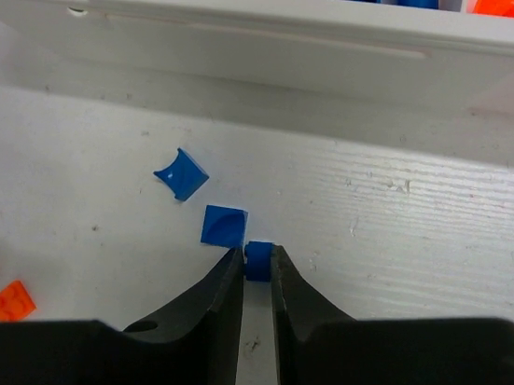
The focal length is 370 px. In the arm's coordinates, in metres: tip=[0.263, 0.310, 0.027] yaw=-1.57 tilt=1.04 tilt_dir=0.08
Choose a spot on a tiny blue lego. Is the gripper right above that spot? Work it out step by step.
Tiny blue lego: at (258, 257)
Spot straight below the gripper: (258, 255)
Error right in the image ≈ 0.000 m
Error up in the image ≈ -0.001 m
Image right, in the arm's axes = (cos(yaw), sin(yaw)) = (cos(-1.57), sin(-1.57)) = (0.001, -1.000)
Image up, in the arm's axes = (-sin(yaw), cos(yaw)) = (1.000, 0.001)
Move = error right × image right + error up × image up = 0.000 × (0.001, -1.000) + (-0.001) × (1.000, 0.001) = (-0.001, 0.000) m
New position = tip + move = (0.263, 0.310) + (-0.001, 0.000) = (0.262, 0.310) m
Distance to move = √((-0.001)² + 0.000²) = 0.001 m
Lined up (within 0.02 m)? 0.001 < 0.02, so yes
